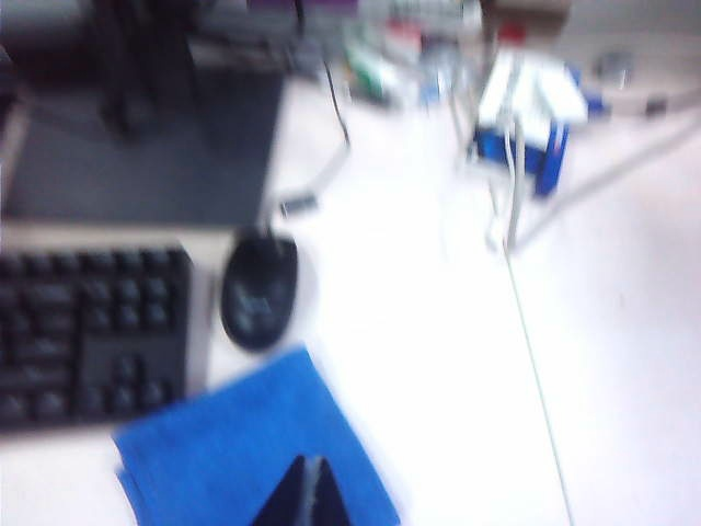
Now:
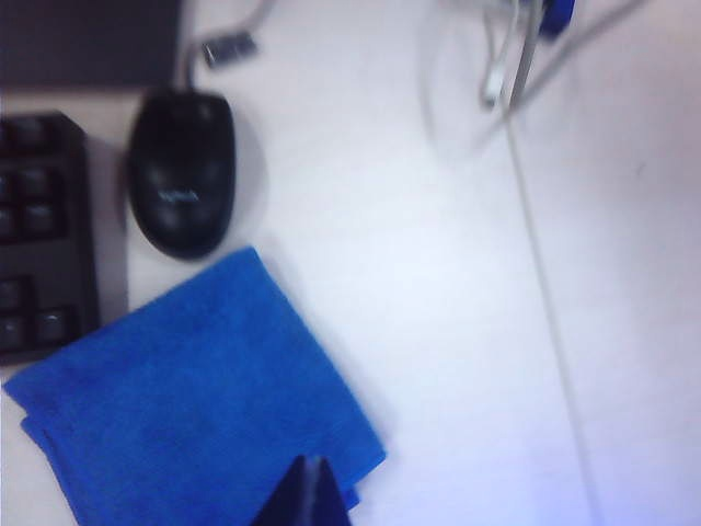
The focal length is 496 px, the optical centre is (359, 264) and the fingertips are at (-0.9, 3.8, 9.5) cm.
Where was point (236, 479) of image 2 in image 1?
out of view
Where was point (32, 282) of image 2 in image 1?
[143, 361]
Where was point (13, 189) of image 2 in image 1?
[142, 296]
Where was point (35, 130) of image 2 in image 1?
[163, 258]
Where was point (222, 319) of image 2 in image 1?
[276, 400]
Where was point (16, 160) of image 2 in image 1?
[147, 277]
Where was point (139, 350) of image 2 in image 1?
[210, 419]
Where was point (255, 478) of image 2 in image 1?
out of view
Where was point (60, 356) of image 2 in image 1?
[151, 420]
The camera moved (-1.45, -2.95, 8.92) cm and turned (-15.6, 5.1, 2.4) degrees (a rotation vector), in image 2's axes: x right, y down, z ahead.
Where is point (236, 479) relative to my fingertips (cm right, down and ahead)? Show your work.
In image 1: out of view, so can't triangulate
Depth by eye ≈ 26.7 cm
Right of the camera = (x - centre x) × depth / focal length = (236 - 359) × 26.7 / 496 = -6.6 cm
Down from the camera = (y - centre y) × depth / focal length = (479 - 264) × 26.7 / 496 = 11.6 cm
From the fingertips = (right, down, depth) - fingertips = (-6.6, 11.6, 26.7) - (-0.9, 3.8, 9.5) = (-5.7, 7.8, 17.2) cm
Is that point where the fingertips would close? no
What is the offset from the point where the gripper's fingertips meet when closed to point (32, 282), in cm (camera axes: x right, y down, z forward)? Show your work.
In image 1: (143, 361)
Lens distortion: small
Without the rotation = (143, 361) rotated by (15.6, -5.1, -2.4) degrees = (94, 236)
Shift in x = 94 - 32 = 62 px
Pixels from centre = 94 - 359 = -265 px
Depth = (focal length × move right - pixels from centre × move ahead) / shift = (496 × (-1.45) - (-265) × 8.92) / 62 = (-719.2 - (-2363.8)) / 62 = 1644.6 / 62 = 26.5 cm
Right of the camera = (x - centre x) × depth / focal length = (32 - 359) × 26.5 / 496 = -17.5 cm
Down from the camera = (y - centre y) × depth / focal length = (282 - 264) × 26.5 / 496 = 1.0 cm
From the fingertips = (right, down, depth) - fingertips = (-17.5, 1.0, 26.5) - (-0.9, 3.8, 9.5) = (-16.6, -2.8, 17.0) cm
Is that point where the fingertips would close? no
